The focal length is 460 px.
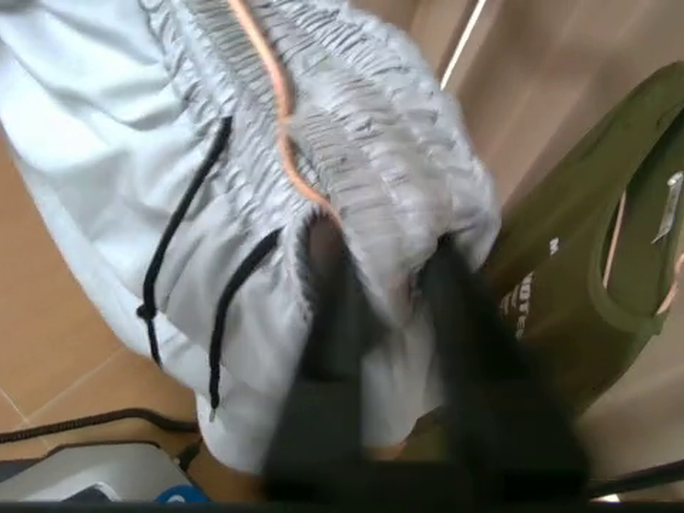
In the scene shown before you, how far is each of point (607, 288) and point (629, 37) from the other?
1.207 feet

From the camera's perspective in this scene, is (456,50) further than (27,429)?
No

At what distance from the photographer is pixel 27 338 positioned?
3.513 ft

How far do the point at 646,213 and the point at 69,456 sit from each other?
906 mm

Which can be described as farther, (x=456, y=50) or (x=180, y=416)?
(x=180, y=416)

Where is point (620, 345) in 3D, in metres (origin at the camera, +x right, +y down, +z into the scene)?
(0.188, 0.060, 0.302)

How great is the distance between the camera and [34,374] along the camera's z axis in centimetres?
103.7

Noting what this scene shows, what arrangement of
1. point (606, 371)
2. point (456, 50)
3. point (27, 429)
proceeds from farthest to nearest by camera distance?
point (27, 429) > point (456, 50) > point (606, 371)

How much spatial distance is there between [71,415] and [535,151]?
1.064 metres

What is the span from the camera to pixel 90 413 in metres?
1.018

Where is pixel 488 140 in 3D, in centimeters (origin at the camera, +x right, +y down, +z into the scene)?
(24.5, -19.5, 76.9)

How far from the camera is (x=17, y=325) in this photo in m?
1.081

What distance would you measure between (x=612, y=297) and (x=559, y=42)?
15.94 inches

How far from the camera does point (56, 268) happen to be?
1.155 metres

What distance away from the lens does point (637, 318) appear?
11.77 inches

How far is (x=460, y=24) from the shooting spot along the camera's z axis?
0.657 metres

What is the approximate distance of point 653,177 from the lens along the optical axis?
0.398 metres

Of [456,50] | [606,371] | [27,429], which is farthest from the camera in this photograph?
[27,429]

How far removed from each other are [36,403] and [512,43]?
3.767ft

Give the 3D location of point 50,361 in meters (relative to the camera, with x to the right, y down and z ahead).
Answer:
(-0.654, 0.235, 1.055)

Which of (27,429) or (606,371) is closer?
(606,371)

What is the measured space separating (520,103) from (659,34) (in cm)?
19.5

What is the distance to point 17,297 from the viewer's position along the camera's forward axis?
1.110m
